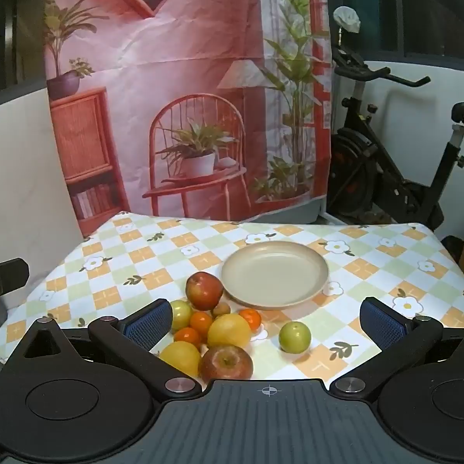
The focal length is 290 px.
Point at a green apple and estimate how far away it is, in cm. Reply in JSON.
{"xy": [294, 336], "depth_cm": 36.7}
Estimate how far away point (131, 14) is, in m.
0.703
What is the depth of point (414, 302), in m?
0.447
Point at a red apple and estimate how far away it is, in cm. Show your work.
Position in the image: (203, 290)
Edges: (186, 283), (220, 300)
Size in pixels = sqrt((220 - 186)^2 + (300 - 283)^2) = 38 px
Actual size ≈ 6.0 cm
Depth = focal length * actual size / size in pixels = 290 * 6.0 / 38 = 45.8 cm
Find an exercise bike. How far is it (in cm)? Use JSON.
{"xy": [387, 163], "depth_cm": 129.7}
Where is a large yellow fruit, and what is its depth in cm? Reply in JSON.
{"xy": [229, 329], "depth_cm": 36.9}
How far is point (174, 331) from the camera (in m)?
0.422
